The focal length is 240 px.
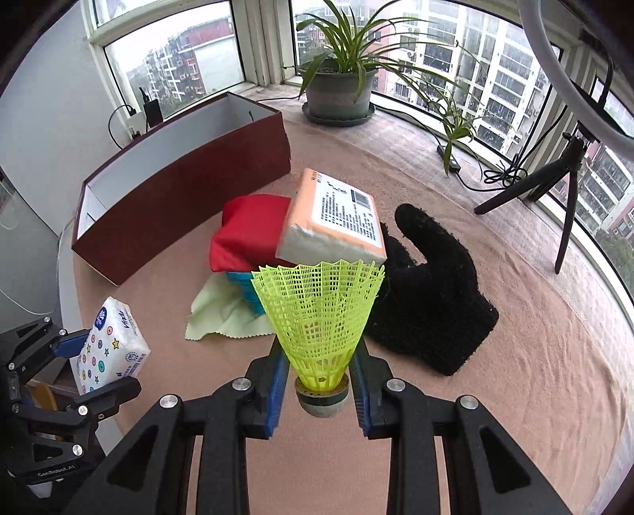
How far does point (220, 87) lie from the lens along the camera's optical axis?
0.512m

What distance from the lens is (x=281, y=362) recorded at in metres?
0.094

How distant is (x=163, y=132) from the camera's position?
30.2 cm

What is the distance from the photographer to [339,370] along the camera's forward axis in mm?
96

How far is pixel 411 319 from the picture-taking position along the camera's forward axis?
19.8cm

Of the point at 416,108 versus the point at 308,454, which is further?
the point at 416,108

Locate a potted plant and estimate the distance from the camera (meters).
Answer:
(337,95), 0.347 meters

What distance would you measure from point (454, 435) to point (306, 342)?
6.4 cm

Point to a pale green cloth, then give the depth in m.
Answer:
[222, 313], 0.236 m

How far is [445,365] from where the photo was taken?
0.192 meters

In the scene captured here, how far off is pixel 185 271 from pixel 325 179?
0.642ft

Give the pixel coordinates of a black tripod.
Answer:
(570, 210)

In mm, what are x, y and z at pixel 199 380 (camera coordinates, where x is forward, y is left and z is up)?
(207, 118, -105)

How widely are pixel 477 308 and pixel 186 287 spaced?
0.990ft

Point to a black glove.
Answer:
(432, 293)

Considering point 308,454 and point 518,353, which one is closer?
point 308,454

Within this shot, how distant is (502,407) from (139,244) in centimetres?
46.3

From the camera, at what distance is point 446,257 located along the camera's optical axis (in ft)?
0.589

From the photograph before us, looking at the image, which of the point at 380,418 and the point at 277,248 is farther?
the point at 277,248

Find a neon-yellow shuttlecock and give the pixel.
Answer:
(319, 313)

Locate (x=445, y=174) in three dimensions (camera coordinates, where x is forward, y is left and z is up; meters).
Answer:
(0.336, -0.207, 0.164)

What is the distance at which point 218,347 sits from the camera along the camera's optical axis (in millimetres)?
223
